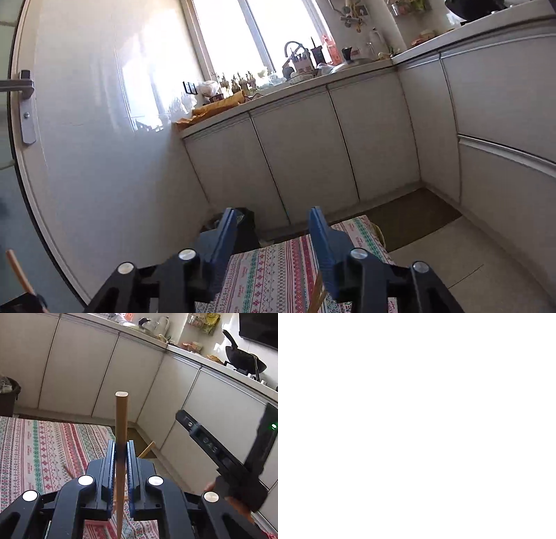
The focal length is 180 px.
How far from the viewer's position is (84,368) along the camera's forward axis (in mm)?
1075

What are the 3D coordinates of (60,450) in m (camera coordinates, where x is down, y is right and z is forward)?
(0.086, -0.251, 0.539)

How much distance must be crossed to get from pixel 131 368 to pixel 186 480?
0.84 meters

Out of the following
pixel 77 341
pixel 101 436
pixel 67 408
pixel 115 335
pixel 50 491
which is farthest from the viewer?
pixel 67 408

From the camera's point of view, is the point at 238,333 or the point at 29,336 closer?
the point at 29,336

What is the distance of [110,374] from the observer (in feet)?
3.88

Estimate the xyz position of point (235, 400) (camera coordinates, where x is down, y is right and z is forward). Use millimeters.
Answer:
(-114, 492, 815)

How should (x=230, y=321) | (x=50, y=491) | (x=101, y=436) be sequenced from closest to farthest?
(x=50, y=491)
(x=101, y=436)
(x=230, y=321)

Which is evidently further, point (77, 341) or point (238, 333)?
point (238, 333)

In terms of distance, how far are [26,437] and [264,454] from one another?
605 millimetres

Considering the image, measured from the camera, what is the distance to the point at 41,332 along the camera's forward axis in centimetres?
81.6

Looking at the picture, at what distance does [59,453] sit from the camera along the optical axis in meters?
0.53

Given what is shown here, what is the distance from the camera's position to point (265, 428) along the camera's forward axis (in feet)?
0.56

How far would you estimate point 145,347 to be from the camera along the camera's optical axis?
118.6cm

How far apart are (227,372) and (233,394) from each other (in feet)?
0.37

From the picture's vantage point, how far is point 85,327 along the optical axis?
92.7cm

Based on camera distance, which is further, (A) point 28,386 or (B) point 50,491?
(A) point 28,386

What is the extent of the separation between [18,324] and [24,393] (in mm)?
444

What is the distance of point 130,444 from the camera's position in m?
0.12

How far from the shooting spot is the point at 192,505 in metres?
0.07

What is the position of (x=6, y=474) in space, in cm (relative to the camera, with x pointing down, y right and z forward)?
(14.0, -33.5, 35.8)

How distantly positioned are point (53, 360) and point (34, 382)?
0.622 feet

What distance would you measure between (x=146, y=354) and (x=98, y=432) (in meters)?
0.76
